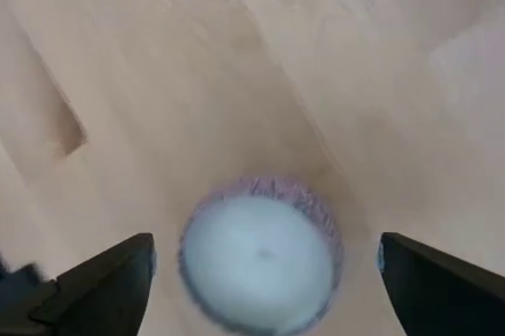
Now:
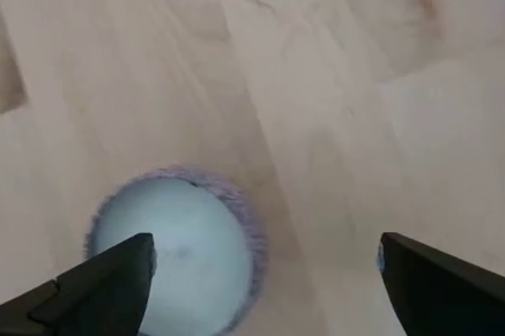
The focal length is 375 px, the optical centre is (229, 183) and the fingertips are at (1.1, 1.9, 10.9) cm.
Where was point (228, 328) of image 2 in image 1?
[317, 315]
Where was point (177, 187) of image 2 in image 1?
[252, 203]
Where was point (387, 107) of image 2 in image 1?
[438, 76]
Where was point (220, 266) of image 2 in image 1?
[301, 263]
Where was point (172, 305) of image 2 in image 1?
[261, 299]
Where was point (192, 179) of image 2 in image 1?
[265, 193]
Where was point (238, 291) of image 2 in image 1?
[322, 283]
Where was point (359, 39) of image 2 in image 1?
[398, 9]
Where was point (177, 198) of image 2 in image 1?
[252, 211]
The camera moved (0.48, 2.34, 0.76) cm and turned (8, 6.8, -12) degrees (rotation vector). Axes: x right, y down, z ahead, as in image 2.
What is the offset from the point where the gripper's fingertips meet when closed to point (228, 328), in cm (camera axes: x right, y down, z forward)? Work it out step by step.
In image 1: (317, 315)
Lens distortion: small
Without the rotation = (317, 315) rotated by (-8, -6.8, 12) degrees = (239, 386)
Shift in y = 386 - 328 = 58 px
Pixels from centre = 386 - 183 = 203 px
Depth = (focal length × move down - pixels from centre × move ahead) / shift = (375 × 2.34 - 203 × 0.76) / 58 = (877.5 - 154.28) / 58 = 723.22 / 58 = 12.5 cm
Right of the camera = (x - centre x) × depth / focal length = (228 - 229) × 12.5 / 375 = 0.0 cm
Down from the camera = (y - centre y) × depth / focal length = (328 - 183) × 12.5 / 375 = 4.8 cm
Offset = (right, down, depth) - fingertips = (0.0, 4.8, 12.5) - (1.1, 1.9, 10.9) = (-1.1, 2.9, 1.6) cm
Between the fingers? no
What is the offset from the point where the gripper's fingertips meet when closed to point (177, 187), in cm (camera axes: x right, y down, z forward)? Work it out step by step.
In image 1: (252, 203)
Lens distortion: small
Without the rotation = (252, 203) rotated by (-8, -6.8, 12) degrees = (197, 256)
Shift in y = 256 - 187 = 69 px
Pixels from centre = 256 - 183 = 73 px
Depth = (focal length × move down - pixels from centre × move ahead) / shift = (375 × 2.34 - 73 × 0.76) / 69 = (877.5 - 55.48) / 69 = 822.02 / 69 = 11.9 cm
Right of the camera = (x - centre x) × depth / focal length = (177 - 229) × 11.9 / 375 = -1.7 cm
Down from the camera = (y - centre y) × depth / focal length = (187 - 183) × 11.9 / 375 = 0.1 cm
Offset = (right, down, depth) - fingertips = (-1.7, 0.1, 11.9) - (1.1, 1.9, 10.9) = (-2.8, -1.8, 1.0) cm
Between the fingers? no
